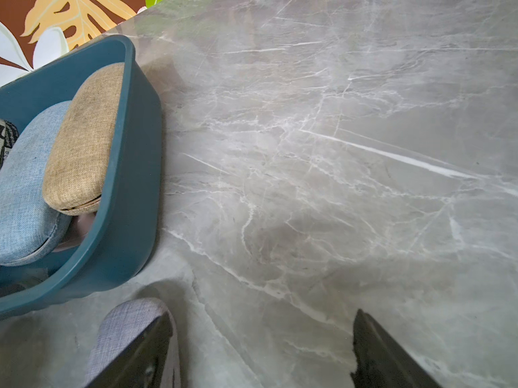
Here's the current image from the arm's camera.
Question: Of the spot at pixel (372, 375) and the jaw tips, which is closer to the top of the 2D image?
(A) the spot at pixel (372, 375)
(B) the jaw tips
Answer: B

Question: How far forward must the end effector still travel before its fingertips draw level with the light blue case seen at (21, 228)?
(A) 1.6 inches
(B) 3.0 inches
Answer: B

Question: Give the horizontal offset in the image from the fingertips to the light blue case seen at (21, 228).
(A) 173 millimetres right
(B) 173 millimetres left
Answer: B

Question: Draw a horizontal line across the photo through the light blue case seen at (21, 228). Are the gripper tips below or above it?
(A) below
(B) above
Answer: A

